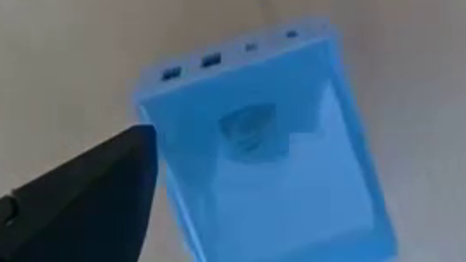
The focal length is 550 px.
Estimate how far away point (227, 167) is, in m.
0.116
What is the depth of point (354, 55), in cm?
14.1
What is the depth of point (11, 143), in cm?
13.9
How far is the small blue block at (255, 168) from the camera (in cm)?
11.7
